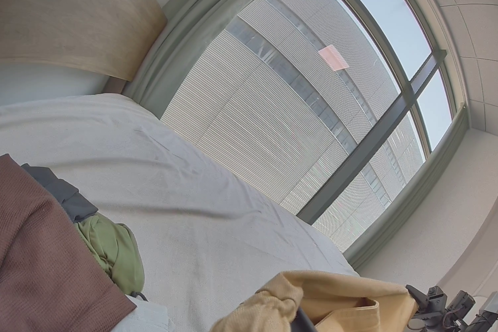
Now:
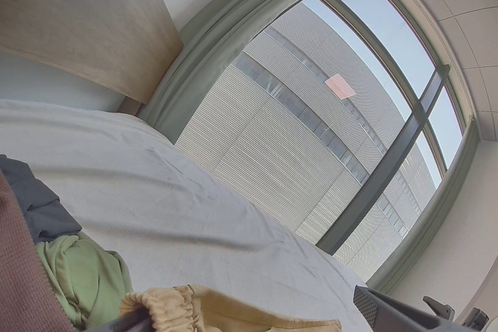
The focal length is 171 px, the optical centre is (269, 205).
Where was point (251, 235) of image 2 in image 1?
[232, 203]
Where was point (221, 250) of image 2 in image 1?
[203, 218]
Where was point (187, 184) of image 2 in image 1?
[175, 158]
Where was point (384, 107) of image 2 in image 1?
[379, 81]
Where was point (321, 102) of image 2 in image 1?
[313, 71]
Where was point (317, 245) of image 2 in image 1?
[298, 214]
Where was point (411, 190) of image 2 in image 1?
[400, 166]
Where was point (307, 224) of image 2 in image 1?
[294, 193]
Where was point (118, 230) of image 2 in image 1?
[121, 209]
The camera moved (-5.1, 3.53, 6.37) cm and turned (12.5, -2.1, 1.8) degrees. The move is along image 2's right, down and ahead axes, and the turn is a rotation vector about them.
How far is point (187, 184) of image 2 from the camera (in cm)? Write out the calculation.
Match in image 1: (175, 158)
Lens distortion: too large to triangulate
Depth by eye ≈ 52.0 cm
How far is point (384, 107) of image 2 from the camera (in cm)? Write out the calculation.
Match in image 1: (379, 81)
Lens distortion: too large to triangulate
Depth by eye ≈ 114.5 cm
